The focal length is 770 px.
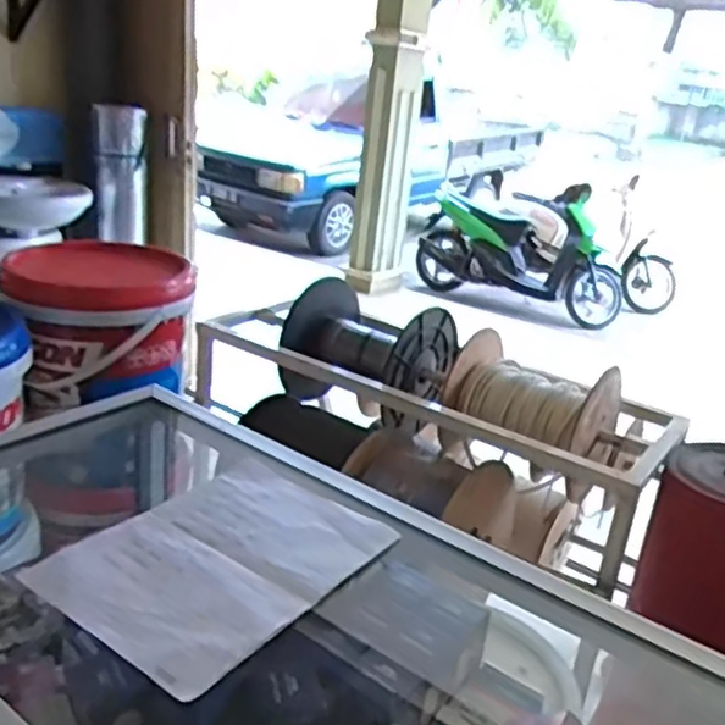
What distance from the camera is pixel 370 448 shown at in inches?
58.77

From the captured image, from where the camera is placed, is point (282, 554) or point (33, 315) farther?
point (33, 315)

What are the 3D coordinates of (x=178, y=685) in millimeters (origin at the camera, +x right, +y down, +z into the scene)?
(-115, 202, 483)

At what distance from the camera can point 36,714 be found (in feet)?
2.067

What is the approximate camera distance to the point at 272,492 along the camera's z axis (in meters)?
0.705

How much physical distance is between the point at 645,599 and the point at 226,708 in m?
1.070

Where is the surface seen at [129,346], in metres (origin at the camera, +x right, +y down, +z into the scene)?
(-0.375, -0.027, 1.247)

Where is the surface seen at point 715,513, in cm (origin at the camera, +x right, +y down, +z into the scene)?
(62.2, 26.6, 136.3)

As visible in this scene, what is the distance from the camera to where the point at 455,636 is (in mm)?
643

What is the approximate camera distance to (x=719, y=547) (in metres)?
1.368

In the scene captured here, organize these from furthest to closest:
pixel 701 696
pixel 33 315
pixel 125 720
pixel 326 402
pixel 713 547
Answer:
pixel 326 402 > pixel 701 696 > pixel 713 547 > pixel 33 315 > pixel 125 720

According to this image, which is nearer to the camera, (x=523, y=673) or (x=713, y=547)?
(x=523, y=673)

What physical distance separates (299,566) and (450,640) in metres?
0.142

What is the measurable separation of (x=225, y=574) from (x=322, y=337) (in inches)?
47.94

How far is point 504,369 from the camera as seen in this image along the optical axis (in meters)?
1.554

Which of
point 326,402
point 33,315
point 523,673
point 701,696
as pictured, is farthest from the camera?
point 326,402

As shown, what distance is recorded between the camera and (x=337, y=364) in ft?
5.937

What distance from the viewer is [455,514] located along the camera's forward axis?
54.11 inches

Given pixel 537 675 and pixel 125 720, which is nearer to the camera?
pixel 125 720

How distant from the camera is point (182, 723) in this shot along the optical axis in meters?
0.591

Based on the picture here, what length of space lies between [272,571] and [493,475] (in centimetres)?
99.0

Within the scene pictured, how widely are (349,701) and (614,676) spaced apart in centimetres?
115.5

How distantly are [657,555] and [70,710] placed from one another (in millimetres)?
1117
